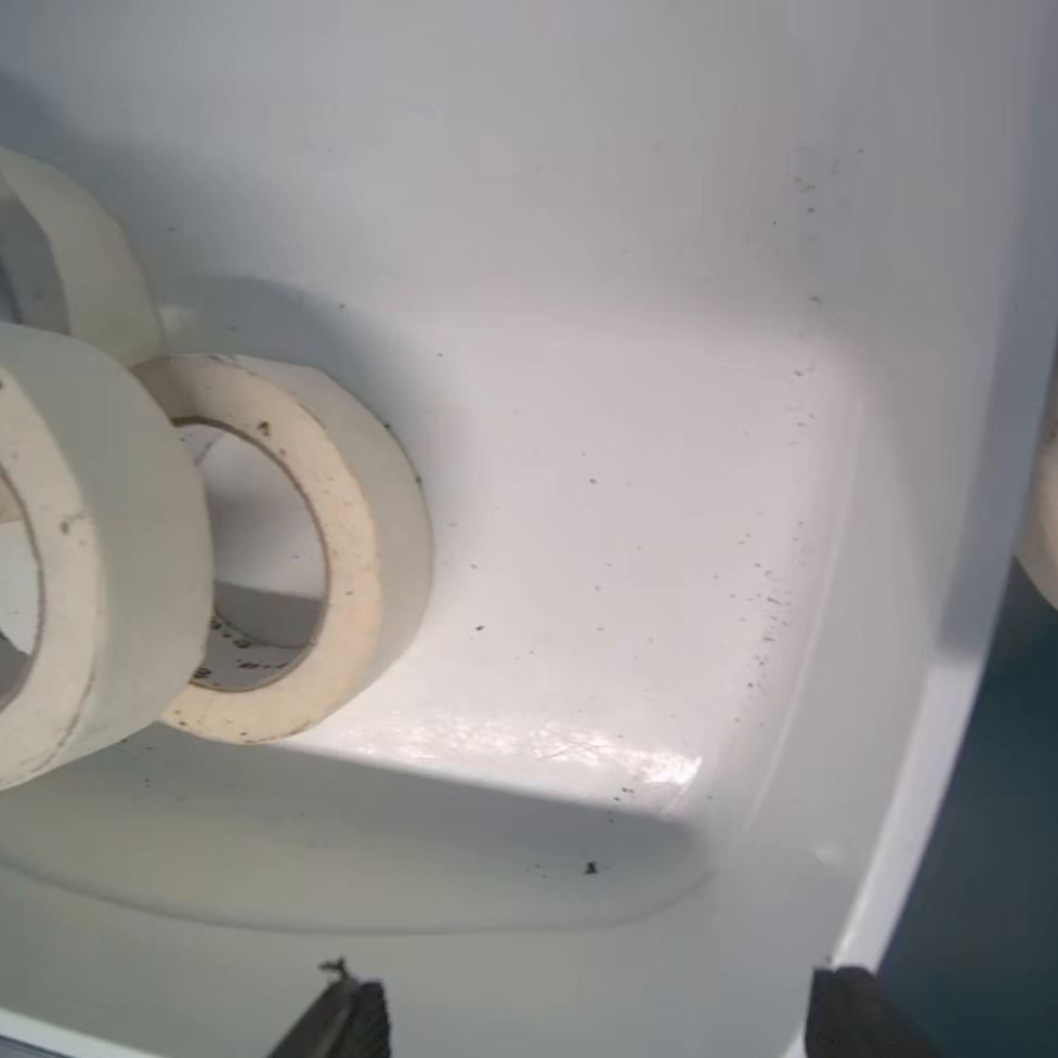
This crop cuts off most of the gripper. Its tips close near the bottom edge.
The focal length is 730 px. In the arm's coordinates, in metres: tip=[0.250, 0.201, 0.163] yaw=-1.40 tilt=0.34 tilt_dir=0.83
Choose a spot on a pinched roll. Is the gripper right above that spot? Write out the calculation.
Pinched roll: at (104, 529)
Where the gripper would land: (679, 698)
Error right in the picture: about -0.136 m
Error up in the picture: about 0.055 m
Picture right, in the arm's axes = (cos(yaw), sin(yaw)) = (cos(-1.40), sin(-1.40)) = (0.170, -0.985)
Picture up, in the arm's axes = (-sin(yaw), cos(yaw)) = (0.985, 0.170)
Move = error right * picture right + error up * picture up = -0.136 * (0.170, -0.985) + 0.055 * (0.985, 0.170) = (0.031, 0.143) m
New position = tip + move = (0.250, 0.201) + (0.031, 0.143) = (0.281, 0.344) m
Distance to move = sqrt(0.031^2 + 0.143^2) = 0.146 m
Lined up (within 0.02 m)? 0.146 >= 0.02, so no
